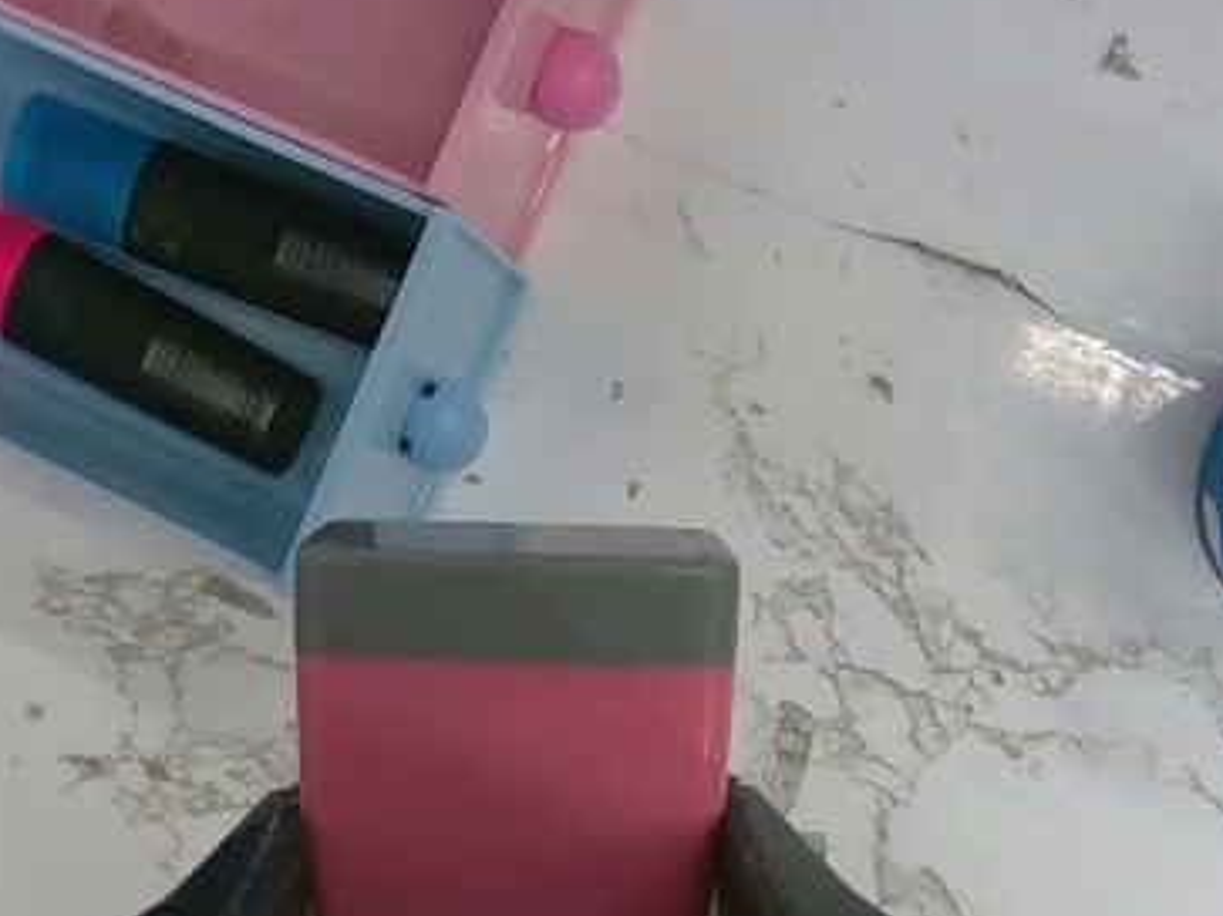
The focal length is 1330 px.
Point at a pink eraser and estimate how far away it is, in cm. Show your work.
Location: (510, 681)
Edge pixels: (304, 779), (726, 779)
Apparent size = 726 - 304 = 422 px
True size: about 4.2 cm
Distance = focal length * true size / apparent size = 1330 * 4.2 / 422 = 13.2 cm
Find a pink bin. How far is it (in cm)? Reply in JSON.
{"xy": [405, 5], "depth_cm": 30.0}
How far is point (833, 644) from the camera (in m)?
0.301
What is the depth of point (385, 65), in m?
0.302
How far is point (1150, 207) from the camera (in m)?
0.284
